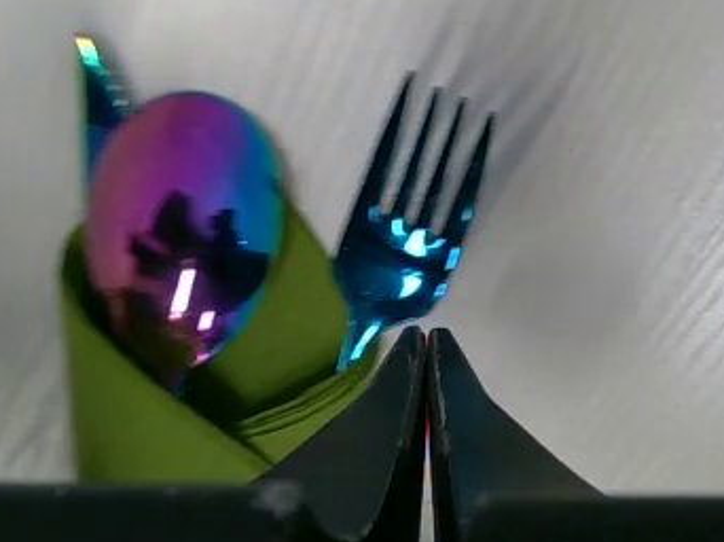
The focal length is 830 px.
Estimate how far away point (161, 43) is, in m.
0.167
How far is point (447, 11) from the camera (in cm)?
15.5
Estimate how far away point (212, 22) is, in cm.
16.4
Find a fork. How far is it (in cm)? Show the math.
Position in the image: (394, 265)
Edges: (352, 213), (462, 251)
Size in pixels = √((462 − 352)² + (251 − 213)²) = 116 px
True size ≈ 2.4 cm
Depth = focal length × true size ÷ size in pixels = 830 × 2.4 ÷ 116 = 17.2 cm
